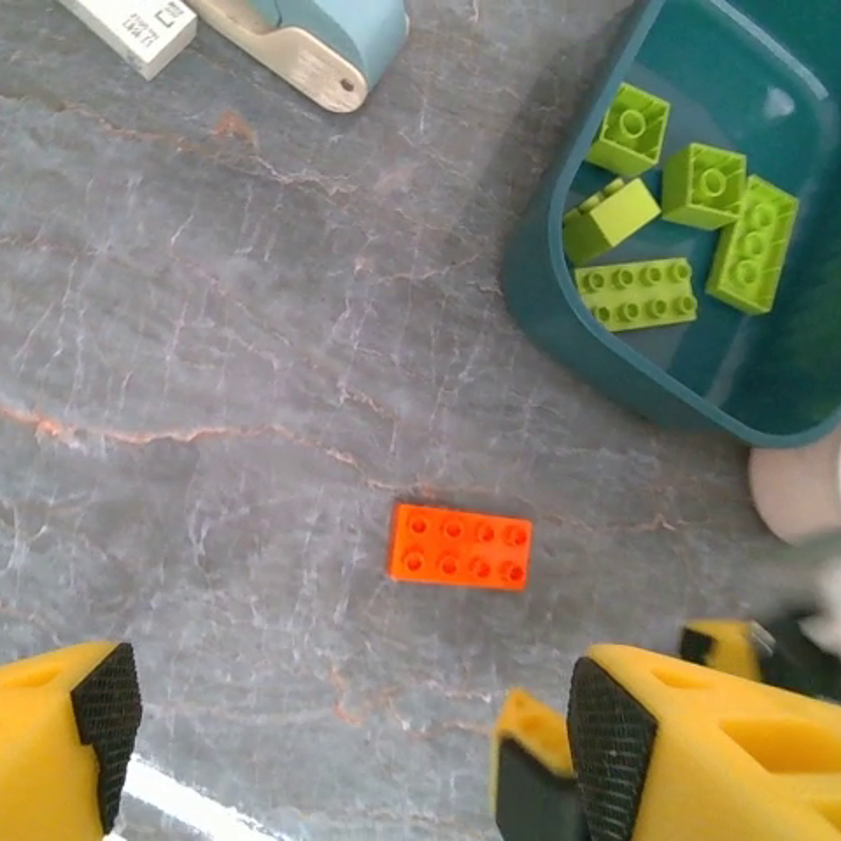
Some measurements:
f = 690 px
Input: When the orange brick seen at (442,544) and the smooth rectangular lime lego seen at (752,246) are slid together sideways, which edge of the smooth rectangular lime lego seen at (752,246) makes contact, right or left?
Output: left
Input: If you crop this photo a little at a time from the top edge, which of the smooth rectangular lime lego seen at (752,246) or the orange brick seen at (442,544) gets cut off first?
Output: the smooth rectangular lime lego
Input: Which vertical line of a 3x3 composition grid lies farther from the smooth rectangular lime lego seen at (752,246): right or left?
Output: left
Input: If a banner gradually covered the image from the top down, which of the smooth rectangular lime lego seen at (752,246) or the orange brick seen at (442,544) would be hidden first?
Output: the smooth rectangular lime lego
